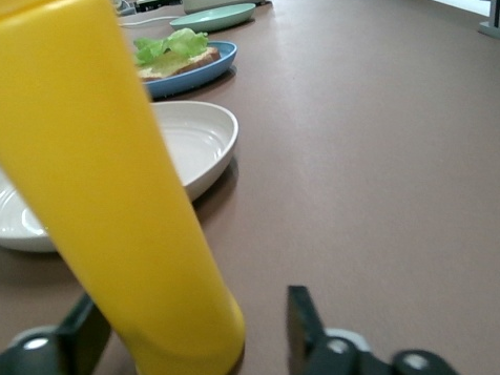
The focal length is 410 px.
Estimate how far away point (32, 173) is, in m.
0.097
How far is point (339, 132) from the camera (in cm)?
30.9
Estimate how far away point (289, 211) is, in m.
0.230
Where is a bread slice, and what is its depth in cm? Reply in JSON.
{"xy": [170, 63], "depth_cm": 53.2}
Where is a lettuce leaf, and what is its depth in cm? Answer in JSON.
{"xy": [185, 42], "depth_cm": 54.0}
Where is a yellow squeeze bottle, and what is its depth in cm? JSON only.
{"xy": [33, 63], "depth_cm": 8.4}
